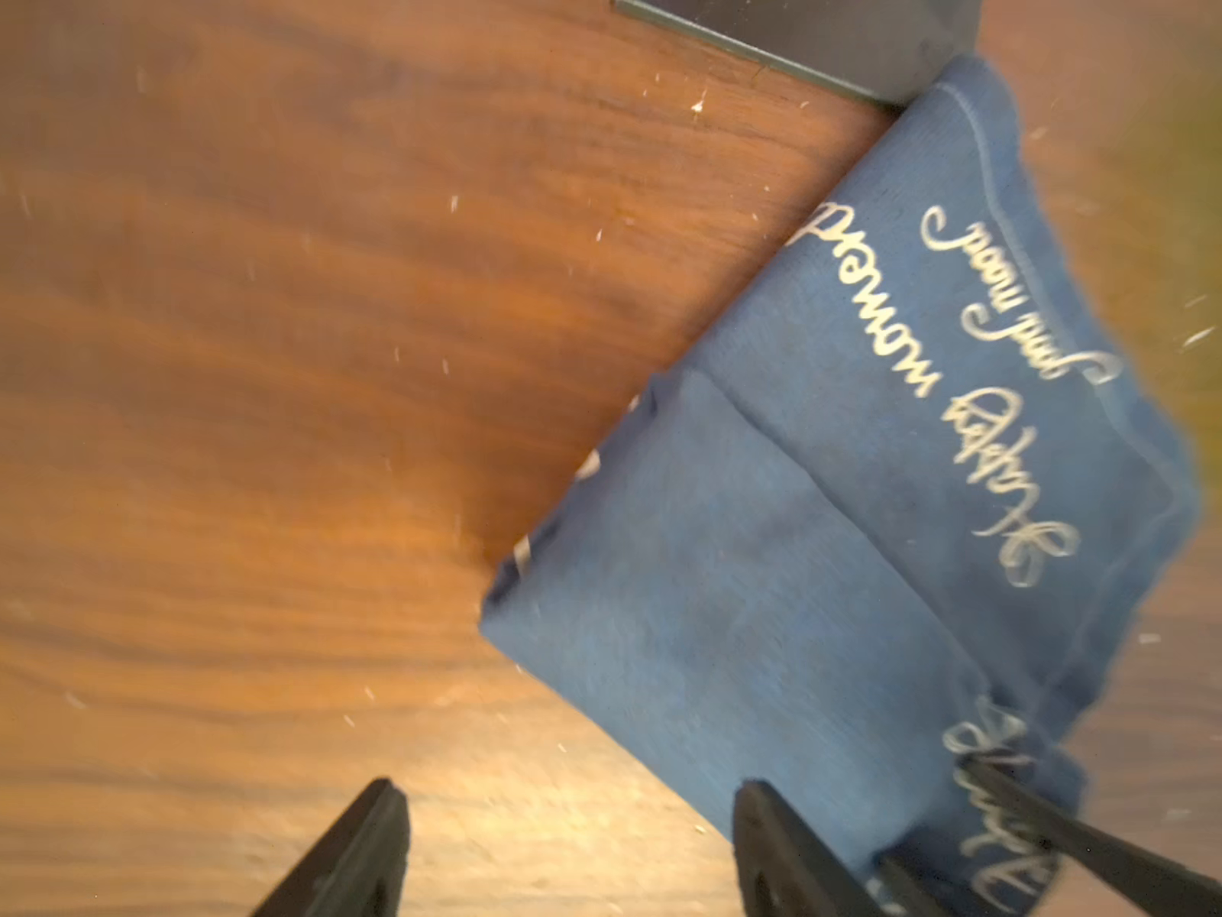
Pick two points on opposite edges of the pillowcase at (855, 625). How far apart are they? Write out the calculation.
Real size ≈ 24.2 cm
Edge pixels: (701, 814), (1101, 327)
Size in the image = √((1101 − 701)² + (814 − 327)²) = 630 px
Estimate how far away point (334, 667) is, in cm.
16.3
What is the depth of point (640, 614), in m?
0.16
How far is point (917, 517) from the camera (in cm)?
19.8
